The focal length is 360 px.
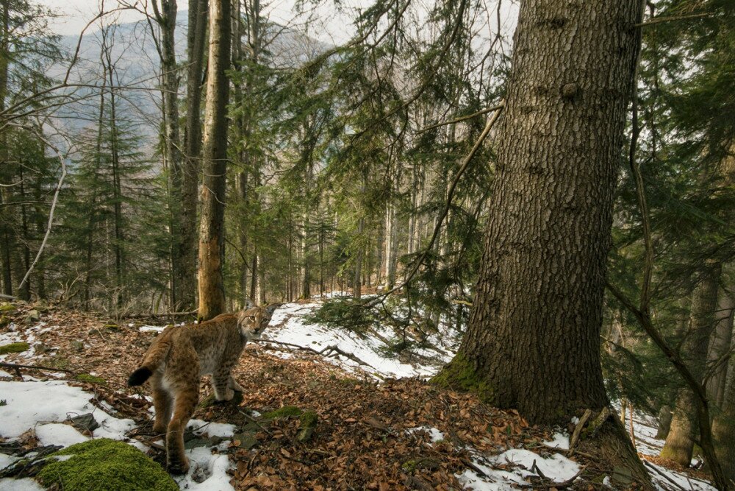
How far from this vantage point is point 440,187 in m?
5.97

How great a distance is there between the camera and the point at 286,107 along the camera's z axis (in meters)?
5.16

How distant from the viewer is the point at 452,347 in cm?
1267

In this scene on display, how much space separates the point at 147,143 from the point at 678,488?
1725 centimetres

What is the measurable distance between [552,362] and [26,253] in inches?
620

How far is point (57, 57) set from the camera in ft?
30.2

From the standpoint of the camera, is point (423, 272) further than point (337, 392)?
Yes

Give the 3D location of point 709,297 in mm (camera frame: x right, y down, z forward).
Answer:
(8482, 1294, 8812)

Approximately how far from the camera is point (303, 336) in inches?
389

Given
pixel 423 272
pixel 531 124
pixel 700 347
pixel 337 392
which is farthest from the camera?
pixel 700 347

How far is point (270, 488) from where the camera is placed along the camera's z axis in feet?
7.69

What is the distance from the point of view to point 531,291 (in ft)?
10.6

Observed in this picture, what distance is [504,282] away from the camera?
11.0 feet

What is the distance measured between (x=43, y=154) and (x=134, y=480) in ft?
39.6

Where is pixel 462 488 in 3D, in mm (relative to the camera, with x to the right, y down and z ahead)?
(663, 1690, 2477)

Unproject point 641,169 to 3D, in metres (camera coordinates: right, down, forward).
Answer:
(3.04, -0.84, 3.95)

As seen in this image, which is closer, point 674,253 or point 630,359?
point 630,359

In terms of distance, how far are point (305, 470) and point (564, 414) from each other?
233 cm

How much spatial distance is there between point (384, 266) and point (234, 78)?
2143 centimetres

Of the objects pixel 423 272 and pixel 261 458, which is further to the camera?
pixel 423 272

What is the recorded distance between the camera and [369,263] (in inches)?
326

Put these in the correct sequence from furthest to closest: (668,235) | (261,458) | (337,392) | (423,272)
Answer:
(668,235)
(423,272)
(337,392)
(261,458)

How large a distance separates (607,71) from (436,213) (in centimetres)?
325
